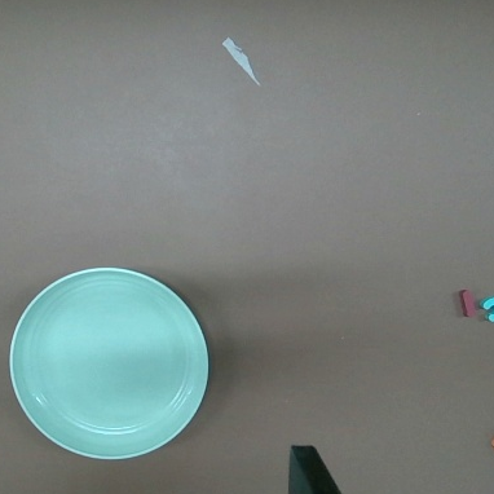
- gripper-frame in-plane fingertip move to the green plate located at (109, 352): left by 6 cm, down by 6 cm
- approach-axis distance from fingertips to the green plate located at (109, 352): 35 cm
